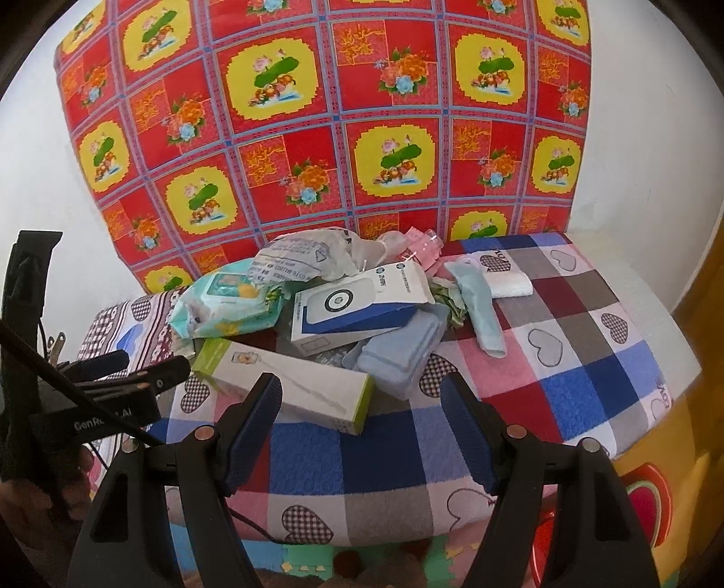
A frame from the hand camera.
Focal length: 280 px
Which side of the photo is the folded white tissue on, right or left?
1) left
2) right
2) right

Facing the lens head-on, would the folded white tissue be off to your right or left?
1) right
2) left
2) left

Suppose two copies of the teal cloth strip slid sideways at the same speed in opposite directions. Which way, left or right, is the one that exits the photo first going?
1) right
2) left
1) right

